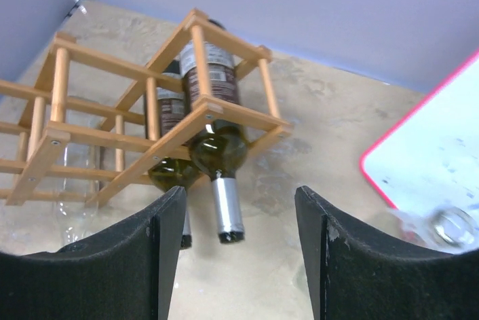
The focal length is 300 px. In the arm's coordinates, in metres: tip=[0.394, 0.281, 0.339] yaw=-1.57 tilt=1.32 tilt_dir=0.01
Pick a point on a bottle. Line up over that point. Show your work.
Bottle: pixel (219, 145)
Where the gripper would land: (253, 260)
Offset right in the picture ≈ -0.033 m
Offset up in the picture ≈ 0.105 m
Picture right, in the arm's axes = (cos(yaw), sin(yaw)) = (cos(-1.57), sin(-1.57)) = (0.001, -1.000)
Picture up, in the arm's axes = (-sin(yaw), cos(yaw)) = (1.000, 0.001)
Move = offset right × picture right + offset up × picture up = -0.033 × (0.001, -1.000) + 0.105 × (1.000, 0.001) = (0.105, 0.033) m
Goal = tip + move = (0.394, 0.281) + (0.105, 0.033) = (0.499, 0.314) m
Distance to move = √(0.105² + 0.033²) = 0.110 m
Lined up before the move (within 0.02 m)? 0.110 ≥ 0.02, so no
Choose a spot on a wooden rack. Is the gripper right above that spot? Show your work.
Wooden rack: pixel (45, 139)
Where the gripper would land: (253, 260)
Offset right in the picture ≈ -0.188 m
Offset up in the picture ≈ 0.083 m
Picture right, in the arm's axes = (cos(yaw), sin(yaw)) = (cos(-1.57), sin(-1.57)) = (0.001, -1.000)
Picture up, in the arm's axes = (-sin(yaw), cos(yaw)) = (1.000, 0.001)
Move = offset right × picture right + offset up × picture up = -0.188 × (0.001, -1.000) + 0.083 × (1.000, 0.001) = (0.083, 0.188) m
Goal = tip + move = (0.394, 0.281) + (0.083, 0.188) = (0.477, 0.469) m
Distance to move = √(0.083² + 0.188²) = 0.206 m
Lined up (within 0.02 m)? 0.206 ≥ 0.02, so no
